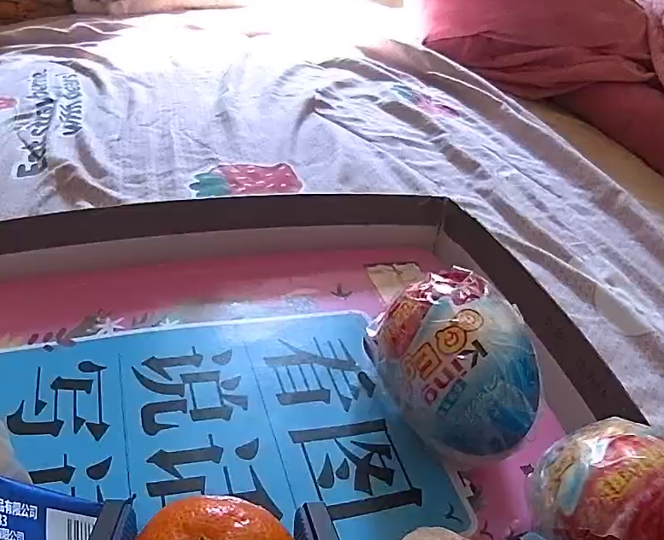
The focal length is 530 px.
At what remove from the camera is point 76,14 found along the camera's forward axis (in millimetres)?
925

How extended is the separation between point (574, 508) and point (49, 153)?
14.07 inches

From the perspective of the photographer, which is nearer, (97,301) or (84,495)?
(84,495)

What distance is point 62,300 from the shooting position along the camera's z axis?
213 millimetres

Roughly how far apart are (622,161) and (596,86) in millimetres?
139

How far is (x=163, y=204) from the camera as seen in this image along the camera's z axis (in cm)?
24.2

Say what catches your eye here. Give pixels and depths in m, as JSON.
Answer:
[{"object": "floral sheet", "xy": [143, 134], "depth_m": 0.371}, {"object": "red wrapped toy egg", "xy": [637, 506], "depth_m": 0.104}, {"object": "blue wrapped toy egg", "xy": [458, 366], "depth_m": 0.157}, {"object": "shallow cardboard tray", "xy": [502, 267], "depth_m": 0.256}]

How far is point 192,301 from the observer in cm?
22.6

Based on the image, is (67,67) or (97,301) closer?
(97,301)

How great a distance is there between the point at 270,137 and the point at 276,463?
286mm

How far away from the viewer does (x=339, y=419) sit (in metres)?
0.185

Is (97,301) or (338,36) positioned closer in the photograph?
(97,301)

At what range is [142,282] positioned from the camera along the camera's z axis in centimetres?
23.1

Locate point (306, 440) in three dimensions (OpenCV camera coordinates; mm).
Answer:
(-8, 58, 175)

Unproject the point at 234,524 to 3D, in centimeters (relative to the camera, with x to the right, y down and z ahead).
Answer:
(-1.8, 5.0, 9.4)

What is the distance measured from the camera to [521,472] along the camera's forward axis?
0.178 meters

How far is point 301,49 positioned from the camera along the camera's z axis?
625mm

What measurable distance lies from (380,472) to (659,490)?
9.5 centimetres
